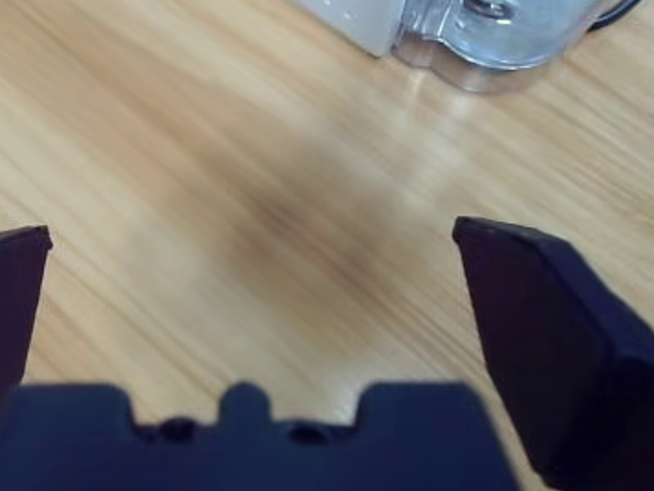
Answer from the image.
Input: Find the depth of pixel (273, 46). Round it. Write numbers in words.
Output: eleven inches
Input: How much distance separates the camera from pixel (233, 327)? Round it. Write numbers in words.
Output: ten inches
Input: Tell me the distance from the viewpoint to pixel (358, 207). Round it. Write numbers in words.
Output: eleven inches
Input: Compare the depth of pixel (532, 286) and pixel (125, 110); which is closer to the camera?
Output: pixel (532, 286)
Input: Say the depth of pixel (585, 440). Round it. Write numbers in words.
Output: three inches
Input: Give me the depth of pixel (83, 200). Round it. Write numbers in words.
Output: eleven inches
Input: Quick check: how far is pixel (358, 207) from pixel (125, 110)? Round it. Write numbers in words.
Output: five inches
